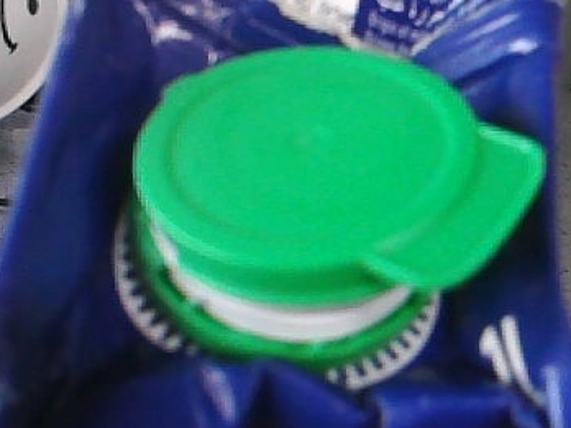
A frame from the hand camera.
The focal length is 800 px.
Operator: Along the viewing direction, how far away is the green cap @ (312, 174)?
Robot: The distance between the lens and the green cap @ (312, 174) is 65 millimetres.
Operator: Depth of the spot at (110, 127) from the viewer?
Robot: The spot at (110, 127) appears at a camera distance of 71 millimetres.
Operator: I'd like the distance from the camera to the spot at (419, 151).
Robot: The z-distance from the camera to the spot at (419, 151) is 66 millimetres.
